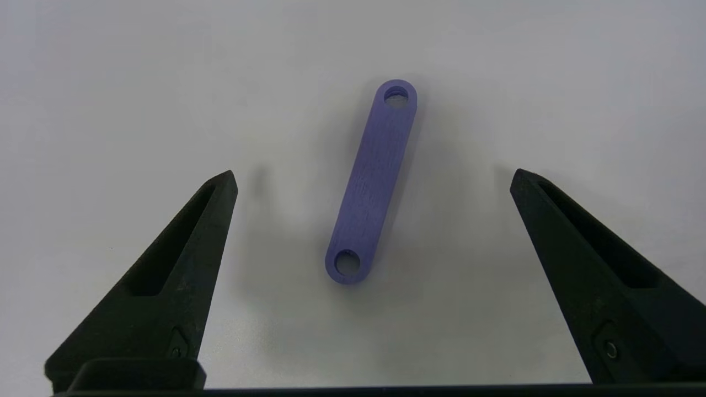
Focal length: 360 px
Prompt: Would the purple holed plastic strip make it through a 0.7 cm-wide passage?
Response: no

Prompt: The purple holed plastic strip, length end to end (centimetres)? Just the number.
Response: 8.7

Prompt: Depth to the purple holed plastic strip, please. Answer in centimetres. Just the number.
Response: 14.9

